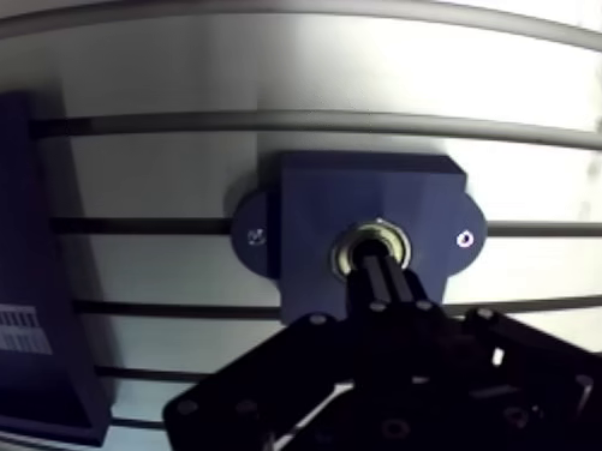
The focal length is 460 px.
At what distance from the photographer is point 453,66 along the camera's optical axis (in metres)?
0.179

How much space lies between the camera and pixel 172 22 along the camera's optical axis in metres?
0.168

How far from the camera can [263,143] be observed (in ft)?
0.636

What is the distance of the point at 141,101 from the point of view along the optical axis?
0.599 feet

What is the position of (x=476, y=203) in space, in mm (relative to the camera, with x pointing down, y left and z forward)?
(-11, -84, 209)

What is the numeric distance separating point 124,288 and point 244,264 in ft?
0.236

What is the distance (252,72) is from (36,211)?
0.387 feet

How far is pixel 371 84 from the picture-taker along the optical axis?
0.599 ft

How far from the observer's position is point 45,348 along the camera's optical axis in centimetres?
23.7

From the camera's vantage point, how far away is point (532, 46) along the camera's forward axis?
0.571 ft

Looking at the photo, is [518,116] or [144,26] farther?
[518,116]

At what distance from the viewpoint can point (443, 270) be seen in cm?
19.6

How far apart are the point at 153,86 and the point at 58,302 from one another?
120 mm

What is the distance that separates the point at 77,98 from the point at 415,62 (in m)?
0.145

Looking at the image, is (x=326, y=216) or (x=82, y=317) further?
(x=82, y=317)

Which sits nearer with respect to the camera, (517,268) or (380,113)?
(380,113)

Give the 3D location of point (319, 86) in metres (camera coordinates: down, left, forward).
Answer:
(-0.057, -0.007, 0.183)
